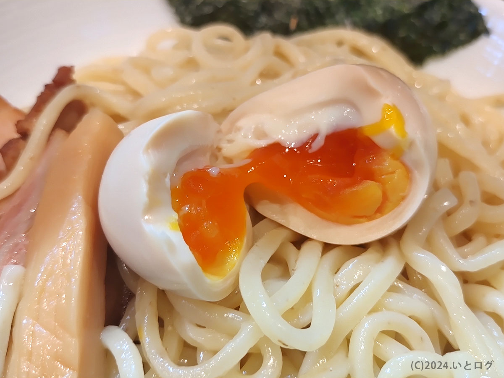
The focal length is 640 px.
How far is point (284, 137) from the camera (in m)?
0.141
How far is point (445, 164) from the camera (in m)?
0.154
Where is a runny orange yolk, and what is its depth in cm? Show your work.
Pixel: (298, 179)
Opposite edges: (179, 223), (401, 153)
Span in the image = sqrt((401 - 179)**2 + (223 - 153)**2) = 233 px
Physical span ~ 5.0 cm
Distance from the camera = focal length * physical span / span in the image = 640 * 5.0 / 233 = 13.7 cm
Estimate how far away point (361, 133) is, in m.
0.138
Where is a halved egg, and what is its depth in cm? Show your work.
Pixel: (277, 168)
Opposite edges: (103, 226), (431, 127)
Span in the image = sqrt((431 - 103)**2 + (226 - 127)**2) = 343 px
Physical span ~ 7.3 cm
Distance from the camera = focal length * physical span / span in the image = 640 * 7.3 / 343 = 13.6 cm
